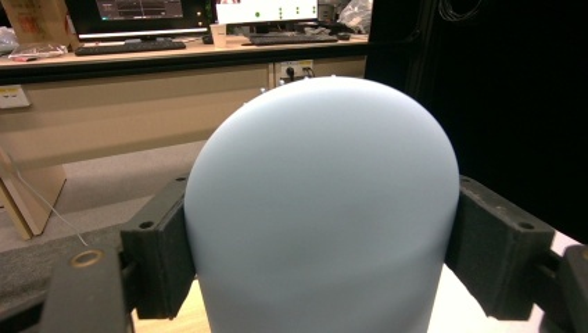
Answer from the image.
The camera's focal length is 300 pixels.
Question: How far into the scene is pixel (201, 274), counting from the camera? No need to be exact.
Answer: around 8 centimeters

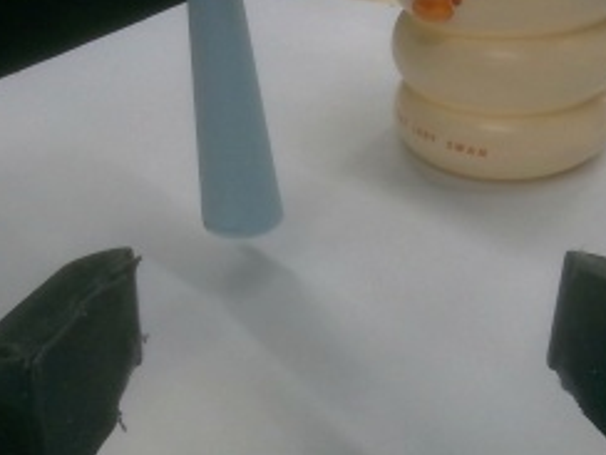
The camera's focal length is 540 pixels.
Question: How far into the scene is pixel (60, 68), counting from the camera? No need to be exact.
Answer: around 41 centimeters

